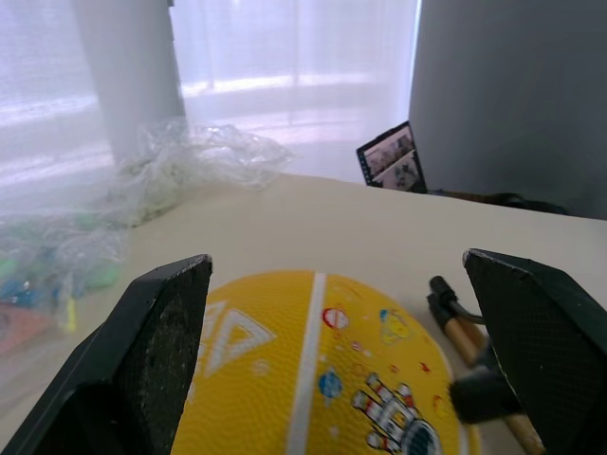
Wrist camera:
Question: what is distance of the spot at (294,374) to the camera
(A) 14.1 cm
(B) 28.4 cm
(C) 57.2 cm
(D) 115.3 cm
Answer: (A) 14.1 cm

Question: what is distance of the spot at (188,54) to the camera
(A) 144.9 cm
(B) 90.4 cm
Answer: (B) 90.4 cm

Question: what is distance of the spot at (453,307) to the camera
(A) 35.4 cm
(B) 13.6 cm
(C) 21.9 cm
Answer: (A) 35.4 cm

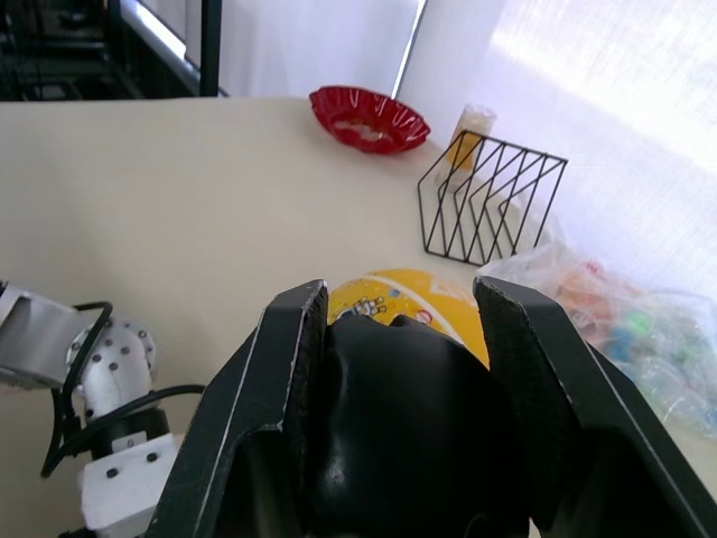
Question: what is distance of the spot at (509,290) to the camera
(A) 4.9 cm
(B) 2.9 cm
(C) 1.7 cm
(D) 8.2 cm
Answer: (D) 8.2 cm

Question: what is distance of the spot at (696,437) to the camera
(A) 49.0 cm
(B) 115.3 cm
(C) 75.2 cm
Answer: (A) 49.0 cm

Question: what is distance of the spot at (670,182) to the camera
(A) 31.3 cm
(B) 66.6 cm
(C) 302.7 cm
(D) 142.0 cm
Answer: (B) 66.6 cm

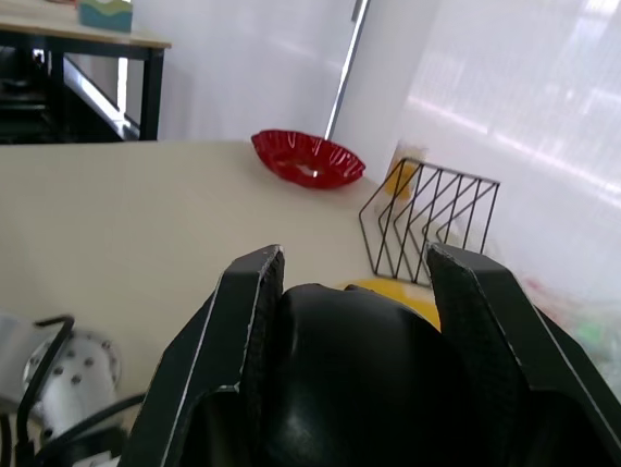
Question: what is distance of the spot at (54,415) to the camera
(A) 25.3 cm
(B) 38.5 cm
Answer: (A) 25.3 cm

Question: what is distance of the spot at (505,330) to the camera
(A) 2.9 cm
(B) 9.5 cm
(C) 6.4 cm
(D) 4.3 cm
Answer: (C) 6.4 cm

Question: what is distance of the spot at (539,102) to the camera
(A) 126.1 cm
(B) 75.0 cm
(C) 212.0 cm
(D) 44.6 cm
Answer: (B) 75.0 cm

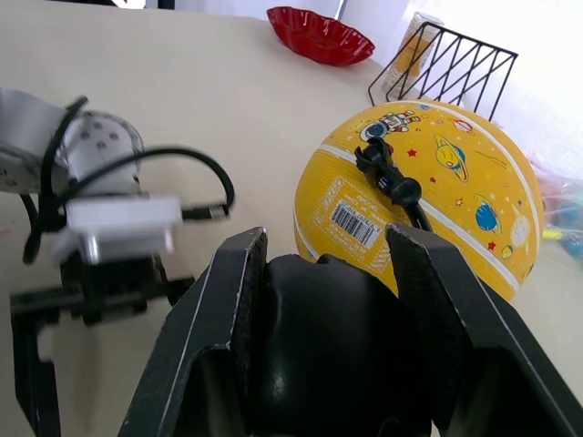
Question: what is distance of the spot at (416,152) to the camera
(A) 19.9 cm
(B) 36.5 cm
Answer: (A) 19.9 cm

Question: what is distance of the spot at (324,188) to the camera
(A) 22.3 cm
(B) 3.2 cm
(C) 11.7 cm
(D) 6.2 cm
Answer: (A) 22.3 cm

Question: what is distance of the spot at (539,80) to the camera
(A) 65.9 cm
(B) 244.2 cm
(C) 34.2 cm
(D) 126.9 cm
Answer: (A) 65.9 cm

